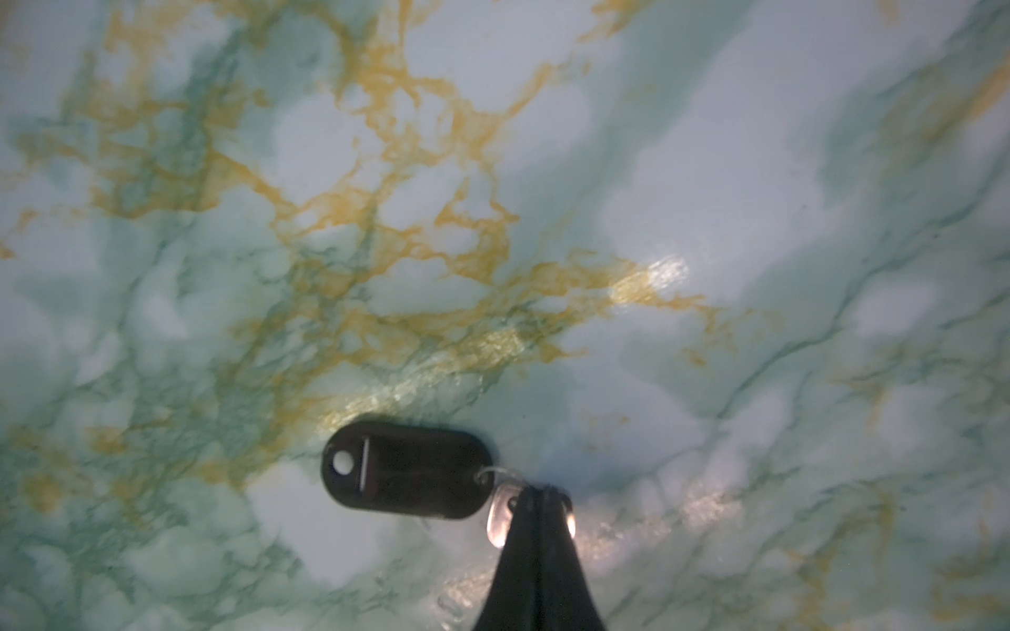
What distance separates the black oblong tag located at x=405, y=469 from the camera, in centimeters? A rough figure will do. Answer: Around 10 cm.
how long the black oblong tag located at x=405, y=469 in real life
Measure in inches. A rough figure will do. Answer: Around 2 in.
